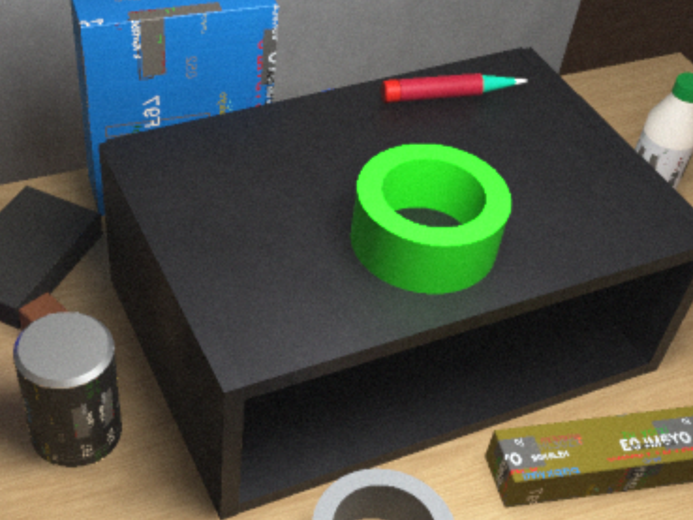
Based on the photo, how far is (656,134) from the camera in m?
1.030

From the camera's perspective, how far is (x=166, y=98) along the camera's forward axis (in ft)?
3.088

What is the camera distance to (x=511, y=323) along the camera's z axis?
0.944 m

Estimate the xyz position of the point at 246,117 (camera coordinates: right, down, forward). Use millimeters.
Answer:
(-84, -120, 883)

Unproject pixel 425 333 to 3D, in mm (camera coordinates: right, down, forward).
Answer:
(55, 52, 732)

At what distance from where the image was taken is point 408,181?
0.800m

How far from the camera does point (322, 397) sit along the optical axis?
0.861 metres

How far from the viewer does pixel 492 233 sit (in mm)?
738

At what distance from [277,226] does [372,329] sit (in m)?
0.122

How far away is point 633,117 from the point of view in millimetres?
1212

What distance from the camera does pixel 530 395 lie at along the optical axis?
34.90 inches

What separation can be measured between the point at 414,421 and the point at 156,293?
0.780 ft
